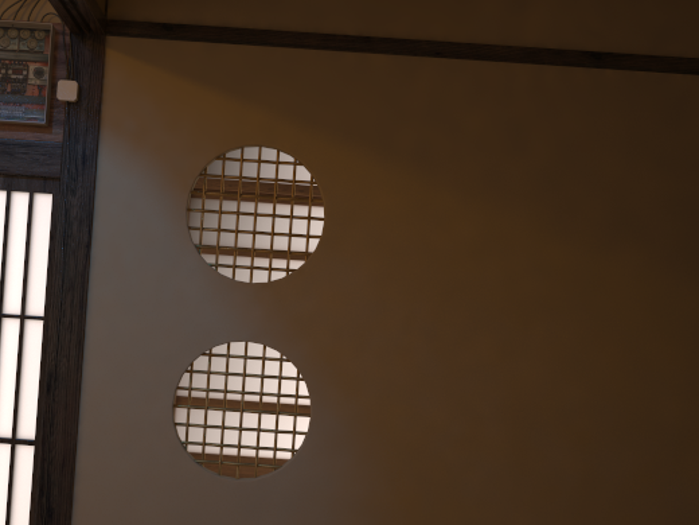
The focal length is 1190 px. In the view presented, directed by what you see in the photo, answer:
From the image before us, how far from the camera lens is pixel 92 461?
3542mm

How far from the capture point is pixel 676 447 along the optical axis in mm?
3658

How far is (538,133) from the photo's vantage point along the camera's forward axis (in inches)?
145

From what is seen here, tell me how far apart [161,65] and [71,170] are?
0.42 meters

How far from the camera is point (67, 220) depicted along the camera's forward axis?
11.7ft

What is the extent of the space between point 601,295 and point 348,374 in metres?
0.80

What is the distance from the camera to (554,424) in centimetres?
364

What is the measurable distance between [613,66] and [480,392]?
1060 millimetres

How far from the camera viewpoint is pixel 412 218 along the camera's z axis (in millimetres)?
3639

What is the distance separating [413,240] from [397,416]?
535 millimetres

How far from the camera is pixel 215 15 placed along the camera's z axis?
363cm

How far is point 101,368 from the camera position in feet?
11.7

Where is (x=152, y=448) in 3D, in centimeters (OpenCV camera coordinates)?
(-60, 56, 355)

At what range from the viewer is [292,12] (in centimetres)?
365

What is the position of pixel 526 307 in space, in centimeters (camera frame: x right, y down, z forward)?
(53, 14, 365)

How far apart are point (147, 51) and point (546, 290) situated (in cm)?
141

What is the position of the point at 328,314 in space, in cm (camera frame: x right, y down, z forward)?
(-6, 16, 361)

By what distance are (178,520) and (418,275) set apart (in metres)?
1.04
